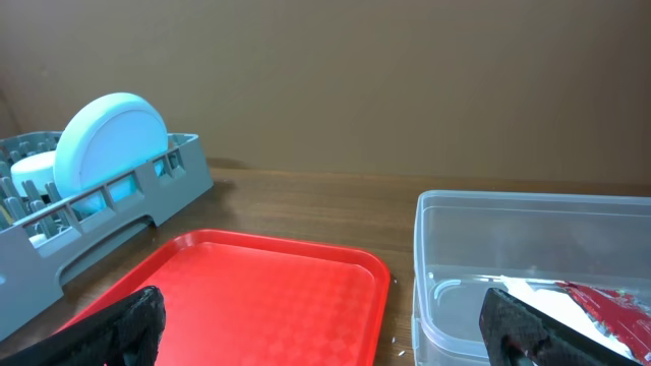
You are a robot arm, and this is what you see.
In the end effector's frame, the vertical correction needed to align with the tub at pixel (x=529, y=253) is 14.3 cm down.
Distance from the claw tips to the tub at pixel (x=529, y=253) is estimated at 33.8 cm.
